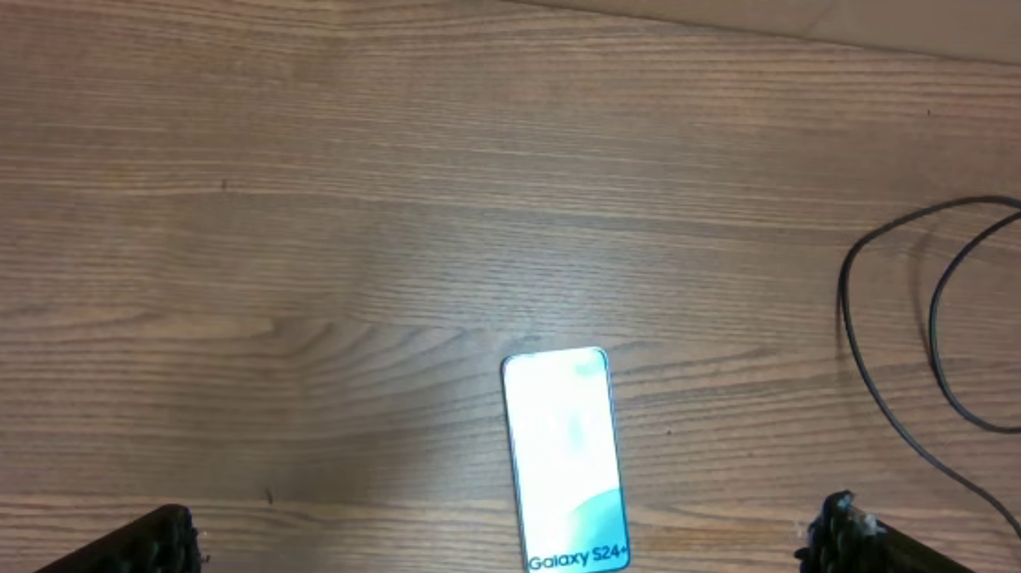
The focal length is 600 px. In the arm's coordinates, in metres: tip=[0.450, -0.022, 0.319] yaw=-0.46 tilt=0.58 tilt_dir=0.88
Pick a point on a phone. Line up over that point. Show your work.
Phone: at (559, 391)
Going straight down, the gripper lands at: (413, 428)
Error right in the image ≈ 0.102 m
Error up in the image ≈ 0.027 m
Image right, in the arm's axes = (cos(yaw), sin(yaw)) = (cos(-0.46), sin(-0.46)) = (0.896, -0.444)
Image up, in the arm's axes = (-sin(yaw), cos(yaw)) = (0.444, 0.896)
Move = error right × image right + error up × image up = 0.102 × (0.896, -0.444) + 0.027 × (0.444, 0.896) = (0.103, -0.021) m
New position = tip + move = (0.450, -0.022) + (0.103, -0.021) = (0.553, -0.043) m
Distance to move = √(0.103² + (-0.021)²) = 0.105 m
Lined up before moving (within 0.02 m)? 0.105 ≥ 0.02, so no
